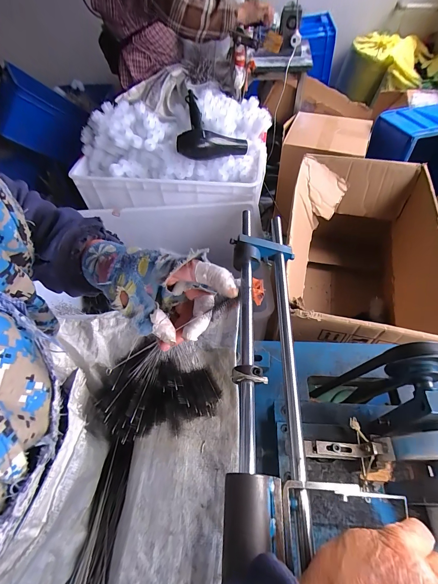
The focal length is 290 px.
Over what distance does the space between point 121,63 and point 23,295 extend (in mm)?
1344

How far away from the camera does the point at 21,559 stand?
0.896 ft

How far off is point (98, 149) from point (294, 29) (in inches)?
36.90

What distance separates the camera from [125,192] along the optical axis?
0.930m

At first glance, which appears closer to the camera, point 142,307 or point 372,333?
point 142,307

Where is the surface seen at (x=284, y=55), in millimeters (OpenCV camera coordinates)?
(263, -952, 1173)

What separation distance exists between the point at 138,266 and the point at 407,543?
0.905ft

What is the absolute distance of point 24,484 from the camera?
19.3cm

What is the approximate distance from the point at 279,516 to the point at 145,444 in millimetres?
201

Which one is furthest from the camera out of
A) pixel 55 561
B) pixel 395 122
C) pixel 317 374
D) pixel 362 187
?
pixel 395 122

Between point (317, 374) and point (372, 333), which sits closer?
point (317, 374)

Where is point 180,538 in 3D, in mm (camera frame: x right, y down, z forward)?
(-43, 276, 326)

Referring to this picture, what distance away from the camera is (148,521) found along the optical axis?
335 millimetres

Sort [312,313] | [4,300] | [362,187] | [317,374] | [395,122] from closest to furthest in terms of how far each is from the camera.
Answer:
1. [4,300]
2. [317,374]
3. [312,313]
4. [362,187]
5. [395,122]

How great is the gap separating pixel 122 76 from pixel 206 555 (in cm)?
154.7

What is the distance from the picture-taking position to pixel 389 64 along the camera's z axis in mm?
1588

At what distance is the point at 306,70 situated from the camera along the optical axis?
49.20 inches

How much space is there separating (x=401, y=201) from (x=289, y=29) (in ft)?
3.216

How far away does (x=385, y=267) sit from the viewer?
0.862 m

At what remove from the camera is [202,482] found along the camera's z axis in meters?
0.357

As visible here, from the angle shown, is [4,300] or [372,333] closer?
[4,300]

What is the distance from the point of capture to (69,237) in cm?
29.5

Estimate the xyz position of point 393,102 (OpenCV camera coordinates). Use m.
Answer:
(0.841, -0.914, 1.406)
